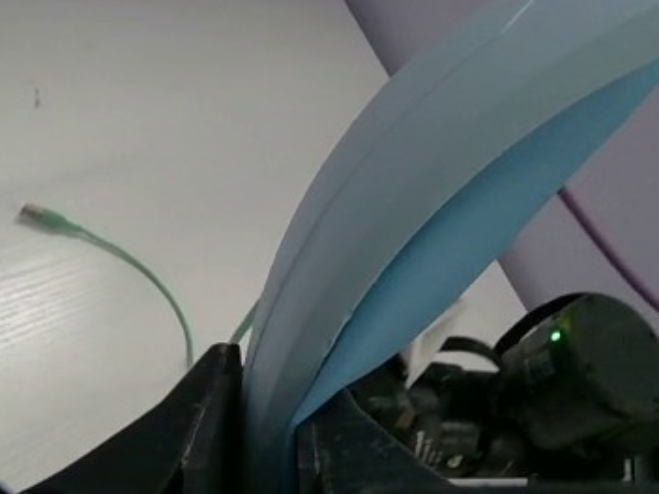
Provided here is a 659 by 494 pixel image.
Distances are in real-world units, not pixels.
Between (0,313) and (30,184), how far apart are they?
10.4cm

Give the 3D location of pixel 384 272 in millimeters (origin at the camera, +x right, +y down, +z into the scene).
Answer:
(8, 4, 102)

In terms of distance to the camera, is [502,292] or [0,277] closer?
[0,277]

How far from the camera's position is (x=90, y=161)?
1.836 ft

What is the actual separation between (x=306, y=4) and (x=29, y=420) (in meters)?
0.569

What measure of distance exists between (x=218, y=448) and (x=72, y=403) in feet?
1.342

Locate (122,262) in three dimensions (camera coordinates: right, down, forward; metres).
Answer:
(-0.154, 0.012, 0.539)

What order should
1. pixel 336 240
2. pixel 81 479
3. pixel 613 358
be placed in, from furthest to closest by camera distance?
pixel 613 358, pixel 336 240, pixel 81 479

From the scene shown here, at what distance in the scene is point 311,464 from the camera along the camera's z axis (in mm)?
84

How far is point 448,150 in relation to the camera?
0.094 m

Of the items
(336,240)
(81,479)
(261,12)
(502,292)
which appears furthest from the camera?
(502,292)

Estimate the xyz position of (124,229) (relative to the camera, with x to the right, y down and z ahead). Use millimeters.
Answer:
(-157, -13, 553)

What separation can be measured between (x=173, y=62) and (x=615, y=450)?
492 millimetres

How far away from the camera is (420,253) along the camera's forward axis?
0.345ft

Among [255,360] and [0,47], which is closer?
[255,360]

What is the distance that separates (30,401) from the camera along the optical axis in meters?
0.453

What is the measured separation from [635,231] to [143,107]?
51.1 cm

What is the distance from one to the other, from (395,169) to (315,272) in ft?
0.057

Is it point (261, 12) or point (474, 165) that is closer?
point (474, 165)

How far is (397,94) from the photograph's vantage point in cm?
11.0

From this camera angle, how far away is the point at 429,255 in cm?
10.6

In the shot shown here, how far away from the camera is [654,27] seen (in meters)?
0.091

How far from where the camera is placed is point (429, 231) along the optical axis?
0.342 feet
